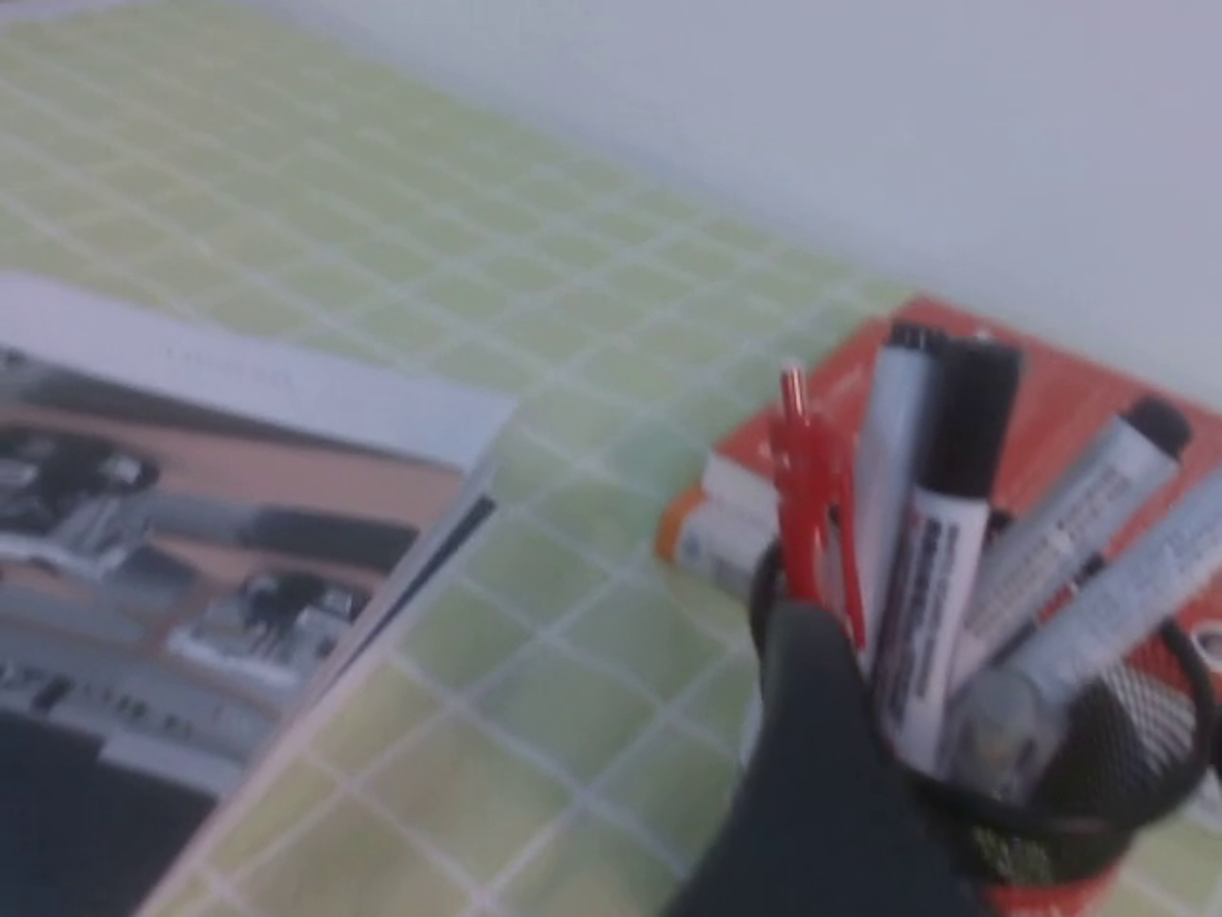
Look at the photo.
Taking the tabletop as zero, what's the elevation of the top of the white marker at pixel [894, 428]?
14.6 centimetres
